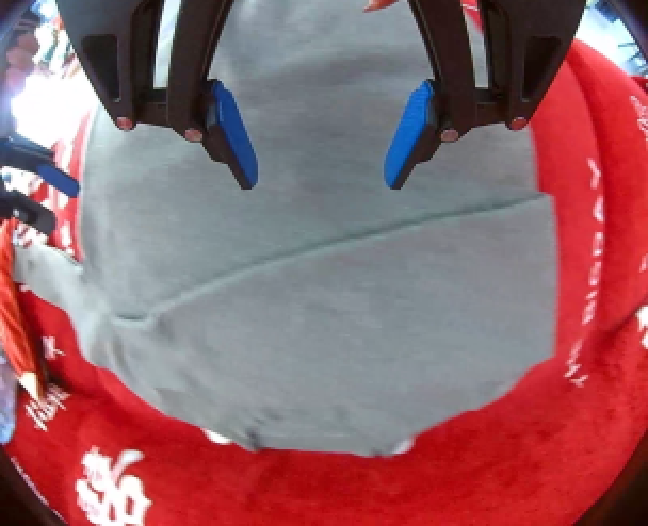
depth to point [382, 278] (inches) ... 6.4
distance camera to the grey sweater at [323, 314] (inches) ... 6.7
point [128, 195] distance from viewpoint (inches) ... 6.8
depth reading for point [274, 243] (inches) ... 6.5
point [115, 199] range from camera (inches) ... 6.8
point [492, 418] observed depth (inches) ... 7.1
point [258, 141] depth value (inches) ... 6.1
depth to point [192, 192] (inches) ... 6.5
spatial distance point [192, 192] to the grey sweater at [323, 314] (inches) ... 5.2
